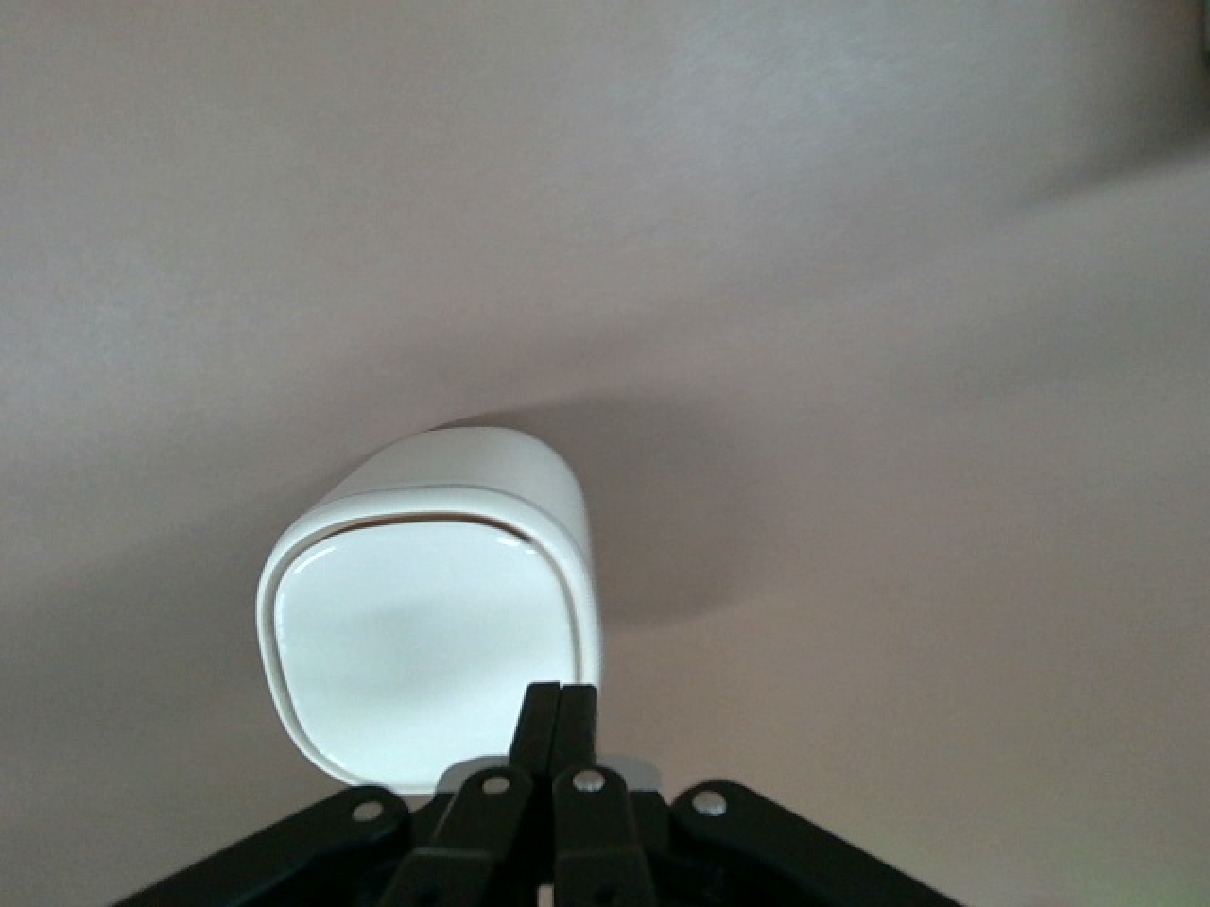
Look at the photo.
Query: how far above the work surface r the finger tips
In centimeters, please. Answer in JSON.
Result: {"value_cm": 25.0}
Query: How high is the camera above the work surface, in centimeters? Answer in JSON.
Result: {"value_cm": 38.3}
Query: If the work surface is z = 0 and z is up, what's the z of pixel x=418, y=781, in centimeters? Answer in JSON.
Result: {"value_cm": 13.9}
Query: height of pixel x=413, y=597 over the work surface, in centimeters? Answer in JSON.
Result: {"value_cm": 13.9}
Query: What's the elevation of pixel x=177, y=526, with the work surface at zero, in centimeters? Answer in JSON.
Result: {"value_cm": 0.0}
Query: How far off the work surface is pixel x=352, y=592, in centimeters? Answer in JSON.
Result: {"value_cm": 13.8}
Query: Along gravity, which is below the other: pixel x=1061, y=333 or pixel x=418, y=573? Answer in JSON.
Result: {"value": "pixel x=1061, y=333"}
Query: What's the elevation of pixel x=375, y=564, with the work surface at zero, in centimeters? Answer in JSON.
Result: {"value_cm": 13.9}
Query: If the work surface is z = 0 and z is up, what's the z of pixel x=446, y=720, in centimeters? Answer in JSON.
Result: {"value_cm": 13.9}
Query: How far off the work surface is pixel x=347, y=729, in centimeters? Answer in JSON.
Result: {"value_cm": 13.7}
